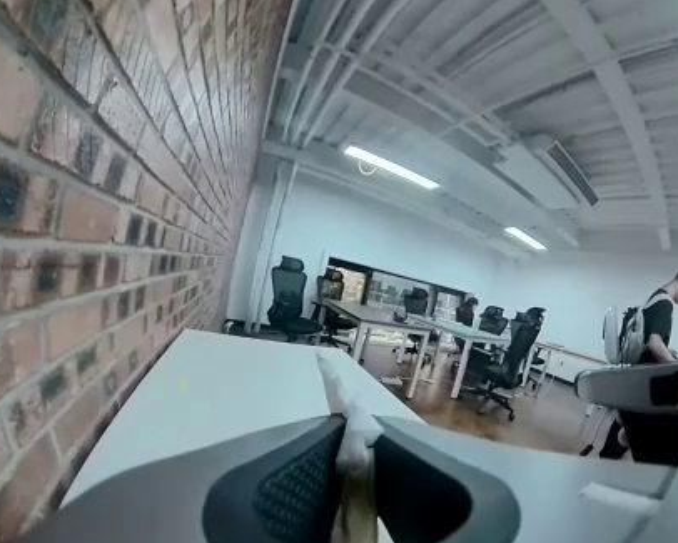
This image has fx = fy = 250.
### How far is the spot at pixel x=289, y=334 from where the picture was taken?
280.4 centimeters.

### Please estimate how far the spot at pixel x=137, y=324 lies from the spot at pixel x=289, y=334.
249.4 centimeters or so.

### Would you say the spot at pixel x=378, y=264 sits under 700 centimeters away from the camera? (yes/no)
Yes.

